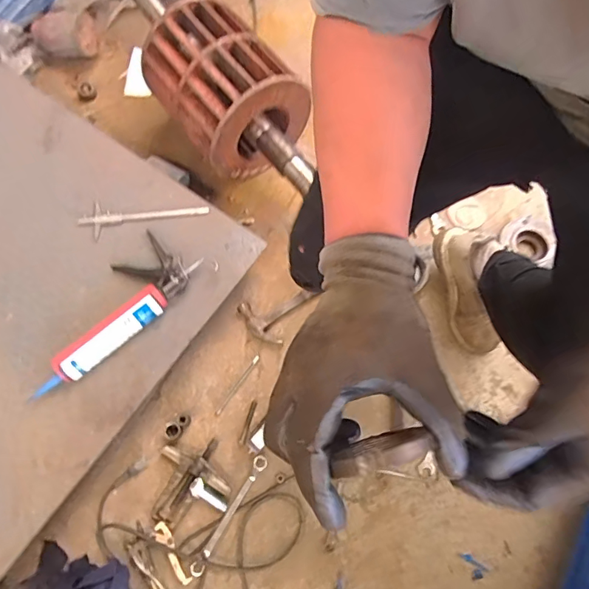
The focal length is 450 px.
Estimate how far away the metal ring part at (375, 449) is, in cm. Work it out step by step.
Edge pixels: (330, 449), (431, 449)
Real size parallel to the image plane ≈ 6.2 cm
Apparent size = 431 − 330 = 101 px
Distance = focal length × real size / apparent size = 450 × 6.2 / 101 = 27.6 cm
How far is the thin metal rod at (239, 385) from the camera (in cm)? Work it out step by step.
Edge pixels: (259, 356), (215, 415)
Real size parallel to the image plane ≈ 16.5 cm
Apparent size = √((259 − 215)² + (415 − 356)²) = 74 px
Distance = focal length × real size / apparent size = 450 × 16.5 / 74 = 100.3 cm
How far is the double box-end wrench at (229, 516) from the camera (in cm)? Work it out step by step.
Edge pixels: (264, 455), (193, 576)
Real size parallel to the image plane ≈ 28.6 cm
Apparent size = √((264 − 193)² + (576 − 455)²) = 140 px
Distance = focal length × real size / apparent size = 450 × 28.6 / 140 = 91.9 cm
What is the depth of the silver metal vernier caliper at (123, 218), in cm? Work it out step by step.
Edge pixels: (93, 232), (208, 206)
Real size parallel to the image plane ≈ 27.1 cm
Apparent size = √((208 − 93)² + (232 − 206)²) = 118 px
Distance = focal length × real size / apparent size = 450 × 27.1 / 118 = 103.3 cm
